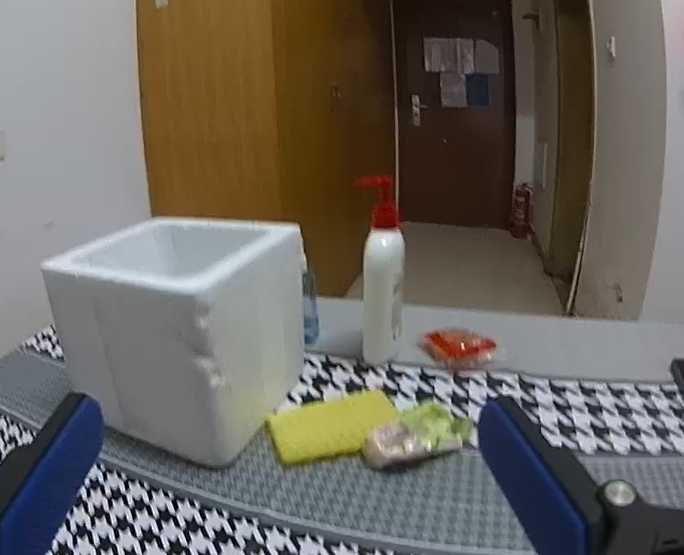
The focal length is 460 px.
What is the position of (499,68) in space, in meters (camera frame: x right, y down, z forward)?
(1.367, -1.736, 3.361)

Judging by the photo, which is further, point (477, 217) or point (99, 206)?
point (477, 217)

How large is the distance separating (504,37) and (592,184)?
2.10 m

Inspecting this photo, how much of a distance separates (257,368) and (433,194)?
3732 millimetres

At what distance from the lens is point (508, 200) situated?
147.09 inches

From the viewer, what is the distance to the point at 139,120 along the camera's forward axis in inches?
62.32

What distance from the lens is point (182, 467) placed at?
1.101 ft

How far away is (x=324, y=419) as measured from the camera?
38.3 centimetres

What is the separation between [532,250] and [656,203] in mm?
2185

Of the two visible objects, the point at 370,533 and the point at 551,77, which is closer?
the point at 370,533

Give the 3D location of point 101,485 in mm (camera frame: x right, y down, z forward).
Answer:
(-192, 173, 304)

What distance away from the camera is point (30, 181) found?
1.12m

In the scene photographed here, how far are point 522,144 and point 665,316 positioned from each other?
269.0 cm

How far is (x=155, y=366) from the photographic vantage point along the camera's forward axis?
1.027 feet

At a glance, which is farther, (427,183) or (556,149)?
(427,183)

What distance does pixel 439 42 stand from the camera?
3.42 m

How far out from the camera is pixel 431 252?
10.622 feet

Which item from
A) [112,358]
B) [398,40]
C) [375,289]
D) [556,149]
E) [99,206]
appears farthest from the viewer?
[398,40]

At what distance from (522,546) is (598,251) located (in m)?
1.82

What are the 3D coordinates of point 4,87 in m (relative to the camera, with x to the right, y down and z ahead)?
(-0.967, -0.559, 0.955)

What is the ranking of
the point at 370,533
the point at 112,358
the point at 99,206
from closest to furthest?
1. the point at 370,533
2. the point at 112,358
3. the point at 99,206

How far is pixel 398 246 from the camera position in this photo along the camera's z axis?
0.46 meters

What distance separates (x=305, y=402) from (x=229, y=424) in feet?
0.37
